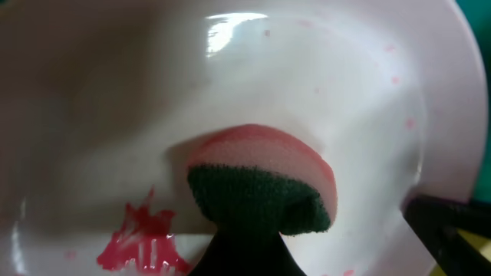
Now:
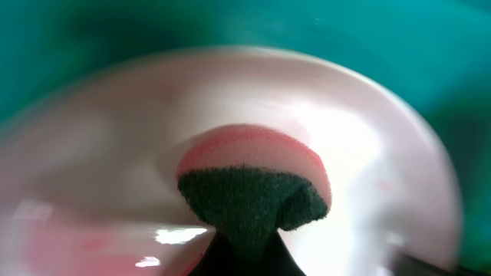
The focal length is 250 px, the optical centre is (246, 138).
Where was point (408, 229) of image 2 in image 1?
[420, 175]
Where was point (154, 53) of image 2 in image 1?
out of view
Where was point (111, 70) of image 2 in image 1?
out of view
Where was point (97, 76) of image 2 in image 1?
out of view
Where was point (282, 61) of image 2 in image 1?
out of view
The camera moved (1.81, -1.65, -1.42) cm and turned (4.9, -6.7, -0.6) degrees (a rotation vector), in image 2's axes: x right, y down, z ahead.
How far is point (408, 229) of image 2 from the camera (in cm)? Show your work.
Match in image 1: (420, 175)
Lens distortion: small
Without the rotation = (420, 175) rotated by (-4.9, 6.7, 0.6) degrees = (471, 204)
Shift in x = 471 - 408 = 63 px
Pixels from centre = 471 - 246 = 225 px
Depth = (focal length * move right - pixels from centre * move ahead) / shift = (250 * 1.81 - 225 * (-1.42)) / 63 = (452.5 - (-319.5)) / 63 = 772 / 63 = 12.3 cm
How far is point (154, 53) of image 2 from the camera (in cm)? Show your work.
Match in image 1: out of view, so can't triangulate
Depth: about 8.0 cm
